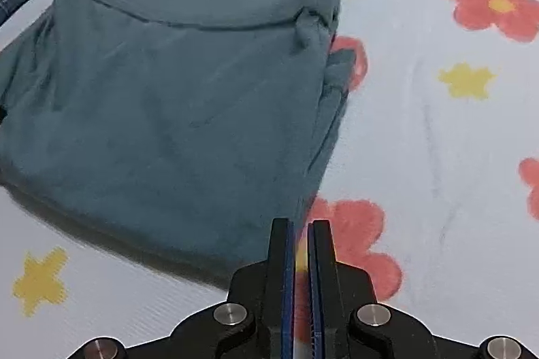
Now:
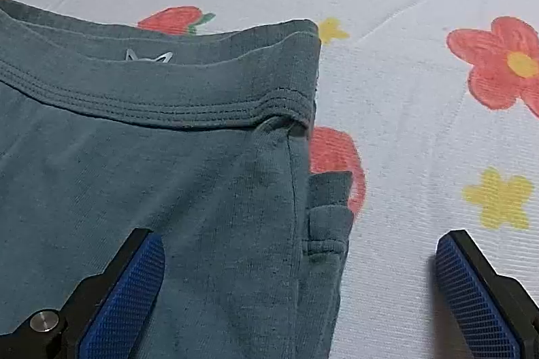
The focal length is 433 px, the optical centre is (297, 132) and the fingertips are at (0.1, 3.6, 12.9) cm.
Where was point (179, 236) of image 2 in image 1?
[239, 84]
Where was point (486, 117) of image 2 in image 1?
[464, 34]
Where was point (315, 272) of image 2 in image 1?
[326, 99]
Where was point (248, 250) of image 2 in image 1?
[283, 85]
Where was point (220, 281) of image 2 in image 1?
[262, 111]
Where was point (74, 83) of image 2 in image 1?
[170, 8]
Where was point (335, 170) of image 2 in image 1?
[346, 49]
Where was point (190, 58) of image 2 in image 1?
out of view
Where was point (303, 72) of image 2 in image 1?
out of view
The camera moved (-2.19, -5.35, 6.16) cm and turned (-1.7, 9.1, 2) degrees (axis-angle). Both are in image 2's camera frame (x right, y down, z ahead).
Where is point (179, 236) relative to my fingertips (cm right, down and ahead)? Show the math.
Match in image 1: (239, 84)
Lens distortion: small
With the camera's turn undone = (239, 84) rotated by (1.7, -9.1, -2) degrees = (165, 72)
Shift in y = 72 - 236 = -164 px
Pixels from centre = 72 - 132 = -60 px
Depth = (focal length · move down - pixels from centre · move ahead) / shift = (433 · (-5.35) - (-60) · 6.16) / (-164) = (-2316.55 - (-369.6)) / (-164) = -1946.95 / (-164) = 11.9 cm
Right of the camera ≈ -3.4 cm
Down from the camera ≈ 3.0 cm
From the fingertips = (right, down, depth) - fingertips = (-3.4, 3.0, 11.9) - (0.1, 3.6, 12.9) = (-3.5, -0.6, -1.0) cm
Would the fingertips close on that exact spot? maybe
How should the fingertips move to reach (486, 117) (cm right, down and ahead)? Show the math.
Match in image 1: (464, 34)
Lens distortion: noticeable, but triangulation still works here
With the camera's turn undone = (464, 34) rotated by (1.7, -9.1, -2) degrees = (386, 21)
Shift in x = 386 - 486 = -100 px
Pixels from centre = 386 - 297 = 89 px
Depth = (focal length · move right - pixels from centre · move ahead) / shift = (433 · (-2.19) - 89 · 6.16) / (-100) = (-948.27 - 548.24) / (-100) = -1496.51 / (-100) = 15.0 cm
Right of the camera ≈ 7.1 cm
Down from the camera ≈ -0.6 cm
From the fingertips = (right, down, depth) - fingertips = (7.1, -0.6, 15.0) - (0.1, 3.6, 12.9) = (7.0, -4.2, 2.1) cm
Would the fingertips close on that exact spot? no
